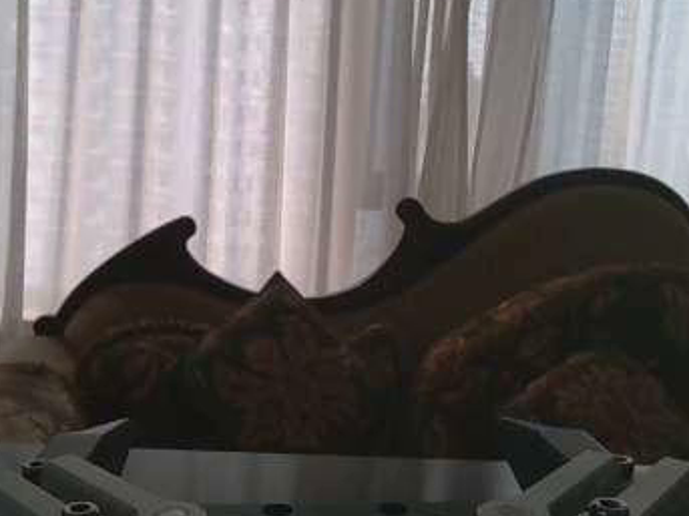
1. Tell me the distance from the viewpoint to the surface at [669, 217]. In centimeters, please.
It's roughly 207.0 cm from the lens.
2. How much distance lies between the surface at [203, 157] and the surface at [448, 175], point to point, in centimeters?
Looks like 79.2 cm.
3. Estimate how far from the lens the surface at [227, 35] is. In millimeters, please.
2454 mm from the camera.
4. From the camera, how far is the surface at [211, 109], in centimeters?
Close to 247.6 cm.
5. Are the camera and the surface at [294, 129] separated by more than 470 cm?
no
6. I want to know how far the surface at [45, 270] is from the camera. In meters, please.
Around 2.448 m.
